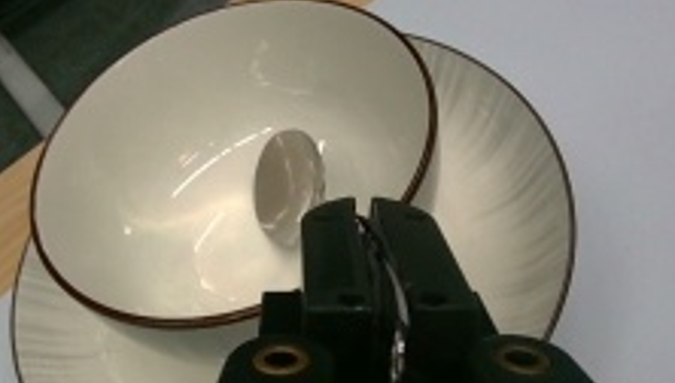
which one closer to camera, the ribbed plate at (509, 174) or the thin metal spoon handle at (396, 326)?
The thin metal spoon handle
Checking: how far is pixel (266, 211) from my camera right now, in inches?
8.2 in
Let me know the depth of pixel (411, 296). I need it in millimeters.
83 mm
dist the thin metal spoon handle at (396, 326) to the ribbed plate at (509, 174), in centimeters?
13.8 cm
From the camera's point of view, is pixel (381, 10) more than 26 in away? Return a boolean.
False
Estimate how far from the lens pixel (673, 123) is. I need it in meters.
0.235 m
